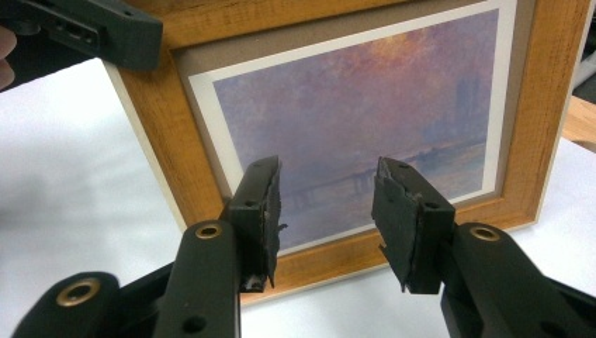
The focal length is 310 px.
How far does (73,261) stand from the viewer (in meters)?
0.26

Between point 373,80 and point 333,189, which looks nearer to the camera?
point 373,80

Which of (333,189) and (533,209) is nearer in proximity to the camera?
(333,189)

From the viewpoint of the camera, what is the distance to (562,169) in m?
0.27

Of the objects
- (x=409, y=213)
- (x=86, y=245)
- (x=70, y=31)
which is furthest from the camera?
(x=86, y=245)

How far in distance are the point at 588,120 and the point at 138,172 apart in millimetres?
490

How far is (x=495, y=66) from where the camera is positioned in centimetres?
16.2

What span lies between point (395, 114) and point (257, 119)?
7.5cm

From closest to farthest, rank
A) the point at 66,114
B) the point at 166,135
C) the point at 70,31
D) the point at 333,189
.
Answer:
the point at 70,31 → the point at 166,135 → the point at 333,189 → the point at 66,114

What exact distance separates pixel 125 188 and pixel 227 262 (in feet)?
0.96

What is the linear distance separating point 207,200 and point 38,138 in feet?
1.08

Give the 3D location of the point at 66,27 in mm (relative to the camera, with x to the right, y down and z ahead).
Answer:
(-88, -54, 116)

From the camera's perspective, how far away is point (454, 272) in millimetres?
69

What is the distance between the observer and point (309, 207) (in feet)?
0.62

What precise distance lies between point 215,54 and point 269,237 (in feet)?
0.32

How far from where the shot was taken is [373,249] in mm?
220

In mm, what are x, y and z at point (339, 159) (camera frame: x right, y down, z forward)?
(24, -5, 175)

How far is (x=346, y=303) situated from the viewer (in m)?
0.22

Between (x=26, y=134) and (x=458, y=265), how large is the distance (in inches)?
19.01

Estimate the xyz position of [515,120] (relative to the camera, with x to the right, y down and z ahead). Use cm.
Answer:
(12.8, -2.8, 17.9)

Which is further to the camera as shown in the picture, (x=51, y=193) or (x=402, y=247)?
(x=51, y=193)

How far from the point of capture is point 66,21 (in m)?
0.11

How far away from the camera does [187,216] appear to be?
174 mm
